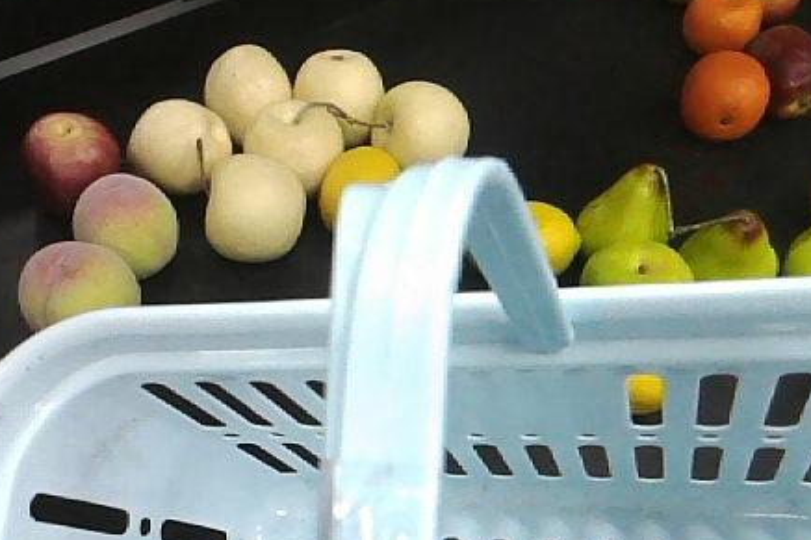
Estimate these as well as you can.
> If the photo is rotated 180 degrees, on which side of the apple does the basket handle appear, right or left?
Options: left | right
left
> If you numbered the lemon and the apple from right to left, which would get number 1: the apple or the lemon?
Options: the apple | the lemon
the lemon
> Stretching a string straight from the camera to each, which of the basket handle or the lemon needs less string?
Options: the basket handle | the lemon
the basket handle
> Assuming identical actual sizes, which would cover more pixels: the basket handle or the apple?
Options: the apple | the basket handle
the basket handle
